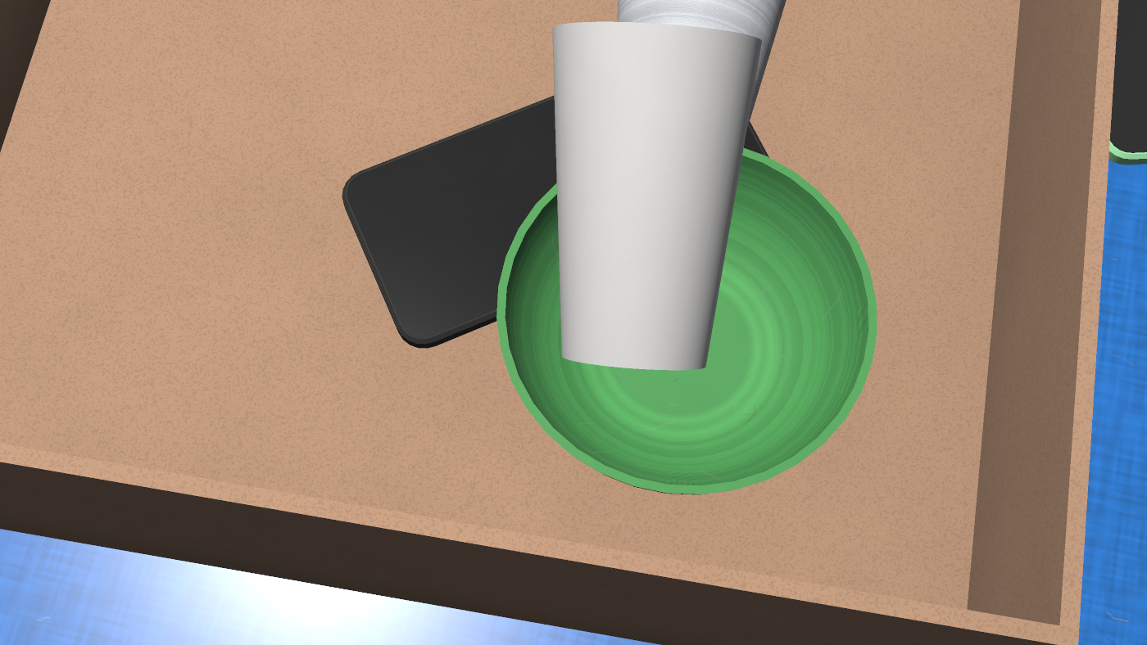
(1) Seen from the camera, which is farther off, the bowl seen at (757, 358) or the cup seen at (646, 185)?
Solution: bowl
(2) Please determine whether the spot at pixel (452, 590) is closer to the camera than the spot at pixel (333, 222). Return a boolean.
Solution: true
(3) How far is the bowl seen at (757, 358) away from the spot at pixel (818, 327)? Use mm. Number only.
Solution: 26
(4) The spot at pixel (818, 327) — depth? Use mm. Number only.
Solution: 574
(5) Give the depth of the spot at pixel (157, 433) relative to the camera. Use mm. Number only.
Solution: 578
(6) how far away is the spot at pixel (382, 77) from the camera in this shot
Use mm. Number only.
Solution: 630
